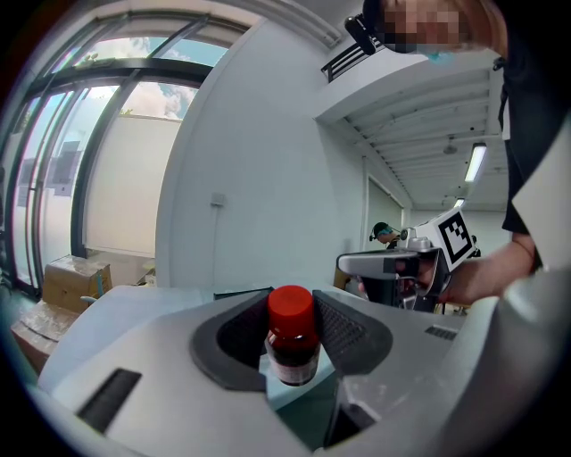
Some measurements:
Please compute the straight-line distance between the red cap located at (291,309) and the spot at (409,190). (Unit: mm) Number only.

4877

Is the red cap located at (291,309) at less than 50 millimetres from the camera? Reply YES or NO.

NO

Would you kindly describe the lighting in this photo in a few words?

Bright, with daylight and ceiling lights

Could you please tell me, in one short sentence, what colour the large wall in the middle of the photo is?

The large wall is white.

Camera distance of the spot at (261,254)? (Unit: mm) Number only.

1031

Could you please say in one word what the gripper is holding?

Bottle

